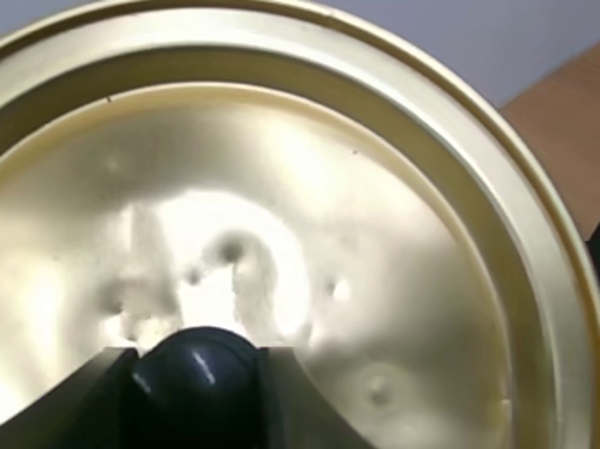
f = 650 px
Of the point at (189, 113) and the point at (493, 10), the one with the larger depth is the point at (493, 10).
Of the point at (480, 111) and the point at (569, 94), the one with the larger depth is the point at (569, 94).
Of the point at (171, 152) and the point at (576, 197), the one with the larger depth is the point at (576, 197).
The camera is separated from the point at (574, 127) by 58.6 cm.
